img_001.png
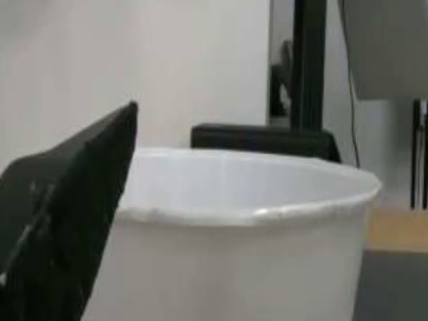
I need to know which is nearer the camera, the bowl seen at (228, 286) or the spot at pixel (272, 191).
bowl seen at (228, 286)
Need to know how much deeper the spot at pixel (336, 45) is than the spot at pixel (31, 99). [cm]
195.9
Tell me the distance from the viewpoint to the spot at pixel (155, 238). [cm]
24.0
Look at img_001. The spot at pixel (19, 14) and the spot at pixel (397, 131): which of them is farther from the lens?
spot at pixel (397, 131)
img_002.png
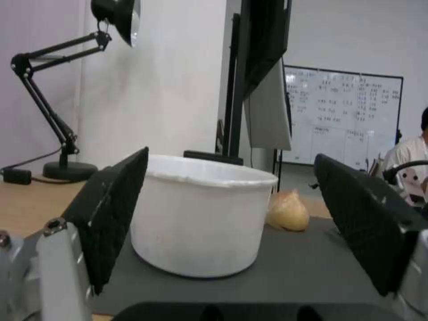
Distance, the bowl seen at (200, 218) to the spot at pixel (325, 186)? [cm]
14.8
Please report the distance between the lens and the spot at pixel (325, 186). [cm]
11.7
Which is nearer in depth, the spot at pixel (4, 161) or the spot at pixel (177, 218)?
spot at pixel (177, 218)
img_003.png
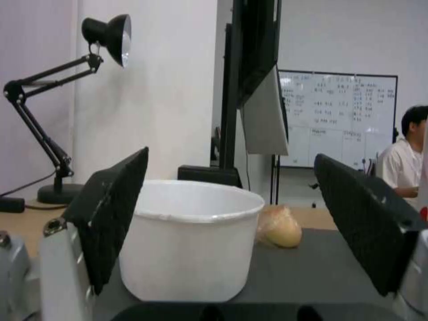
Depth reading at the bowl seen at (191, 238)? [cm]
23.7
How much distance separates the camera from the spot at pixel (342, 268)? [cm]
38.4
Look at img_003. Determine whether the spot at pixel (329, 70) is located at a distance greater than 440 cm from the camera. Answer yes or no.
no
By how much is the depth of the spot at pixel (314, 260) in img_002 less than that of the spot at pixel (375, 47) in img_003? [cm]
254.2
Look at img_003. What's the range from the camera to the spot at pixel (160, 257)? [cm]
24.4
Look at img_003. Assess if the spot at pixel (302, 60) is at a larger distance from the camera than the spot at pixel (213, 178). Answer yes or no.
yes
